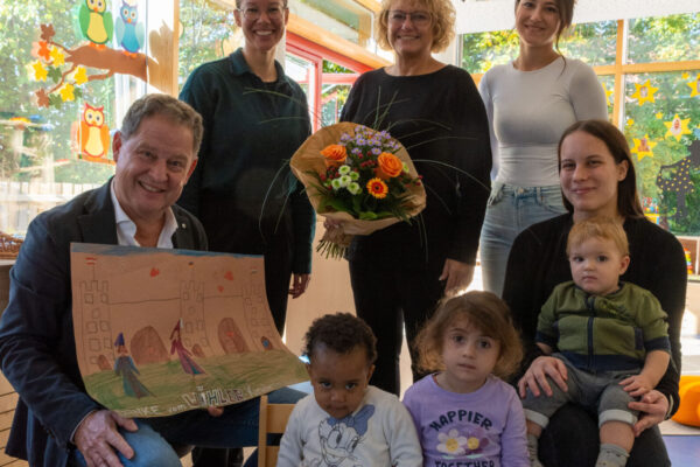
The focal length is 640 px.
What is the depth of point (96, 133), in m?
3.387
